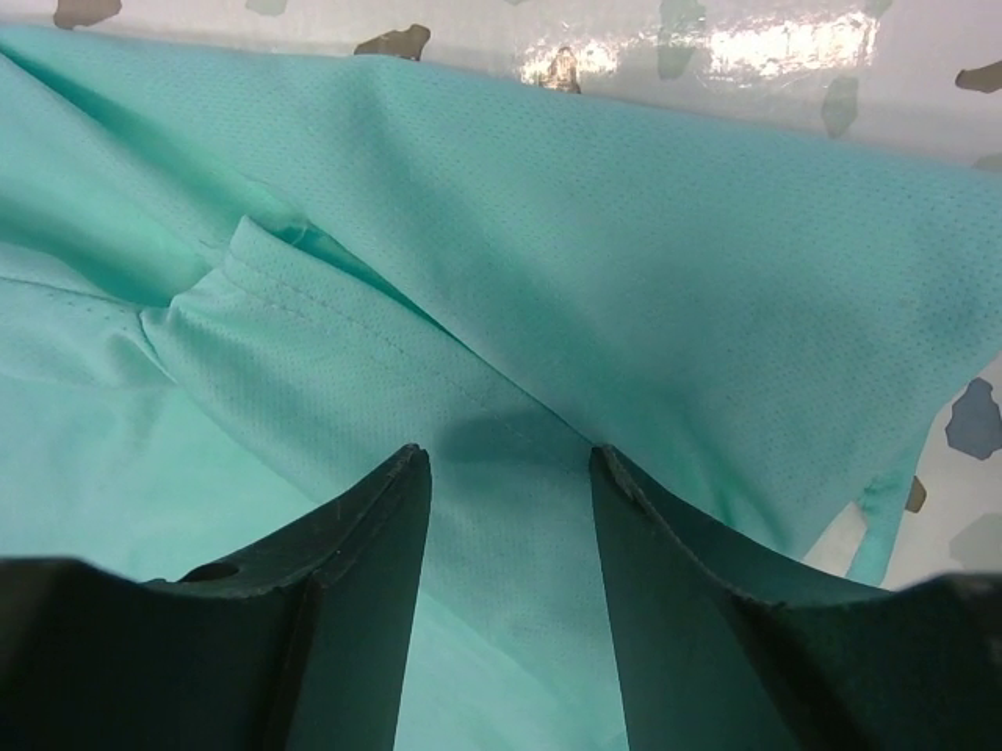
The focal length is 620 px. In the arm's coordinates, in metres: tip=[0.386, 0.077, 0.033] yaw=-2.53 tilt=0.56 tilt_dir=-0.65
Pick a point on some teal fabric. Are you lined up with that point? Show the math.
Teal fabric: pixel (284, 269)
Where the gripper would land: (514, 443)
Gap right in the picture ≈ -0.056 m
Gap up in the picture ≈ 0.043 m
Picture right, in the arm's axes = (cos(yaw), sin(yaw)) = (cos(-2.53), sin(-2.53)) = (-0.819, -0.574)
Picture up, in the arm's axes = (-sin(yaw), cos(yaw)) = (0.574, -0.819)
Move = gap right · picture right + gap up · picture up = -0.056 · (-0.819, -0.574) + 0.043 · (0.574, -0.819) = (0.071, -0.003) m
Goal = tip + move = (0.386, 0.077) + (0.071, -0.003) = (0.457, 0.074) m
Length of the move = √(0.071² + (-0.003)²) = 0.071 m
Lined up (within 0.02 m)? 0.071 ≥ 0.02, so no
